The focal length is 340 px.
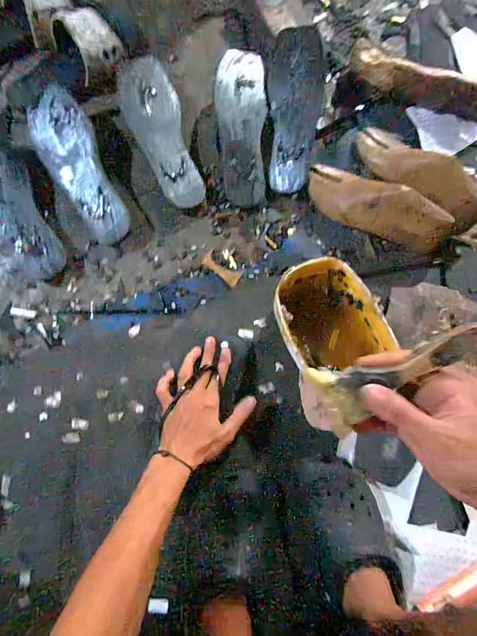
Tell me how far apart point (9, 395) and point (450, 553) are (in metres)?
0.669

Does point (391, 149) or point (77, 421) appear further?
point (391, 149)

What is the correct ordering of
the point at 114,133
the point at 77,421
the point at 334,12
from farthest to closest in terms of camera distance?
1. the point at 334,12
2. the point at 114,133
3. the point at 77,421

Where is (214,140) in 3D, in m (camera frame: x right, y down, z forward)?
(-0.041, -0.298, 0.581)

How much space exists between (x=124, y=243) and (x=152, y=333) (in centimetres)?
15.9

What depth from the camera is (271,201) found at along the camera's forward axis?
598 millimetres

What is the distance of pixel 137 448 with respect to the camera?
504 mm

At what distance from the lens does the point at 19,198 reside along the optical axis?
21.82 inches

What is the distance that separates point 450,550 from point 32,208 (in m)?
0.797

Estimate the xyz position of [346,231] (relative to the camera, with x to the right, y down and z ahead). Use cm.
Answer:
(18.2, -14.7, 58.2)

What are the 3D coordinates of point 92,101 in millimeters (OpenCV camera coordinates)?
(-237, -351, 558)

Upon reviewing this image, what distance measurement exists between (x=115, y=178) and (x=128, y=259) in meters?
0.131

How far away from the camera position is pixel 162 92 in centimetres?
59.0

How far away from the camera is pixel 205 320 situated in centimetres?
54.9

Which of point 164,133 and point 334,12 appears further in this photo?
point 334,12

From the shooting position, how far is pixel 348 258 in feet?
1.905

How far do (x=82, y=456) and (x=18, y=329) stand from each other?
229 mm

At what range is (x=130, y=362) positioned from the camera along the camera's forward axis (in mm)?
533

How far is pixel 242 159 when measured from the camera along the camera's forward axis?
586 mm

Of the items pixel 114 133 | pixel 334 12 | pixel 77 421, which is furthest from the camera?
pixel 334 12

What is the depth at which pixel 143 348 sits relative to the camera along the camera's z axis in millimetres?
539

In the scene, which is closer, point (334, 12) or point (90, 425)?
point (90, 425)

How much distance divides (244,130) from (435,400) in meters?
0.503
